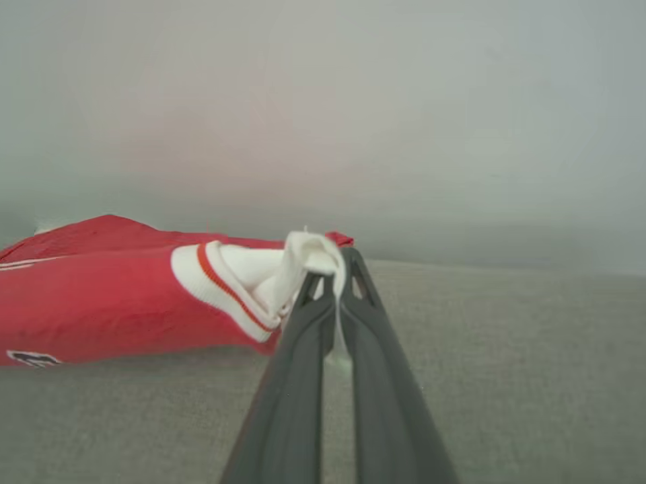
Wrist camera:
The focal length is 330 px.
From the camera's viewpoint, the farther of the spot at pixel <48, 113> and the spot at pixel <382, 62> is the spot at pixel <48, 113>.
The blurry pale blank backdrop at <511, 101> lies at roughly 0.291 m from the camera.
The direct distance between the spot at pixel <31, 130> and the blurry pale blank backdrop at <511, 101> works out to 0.553 m.
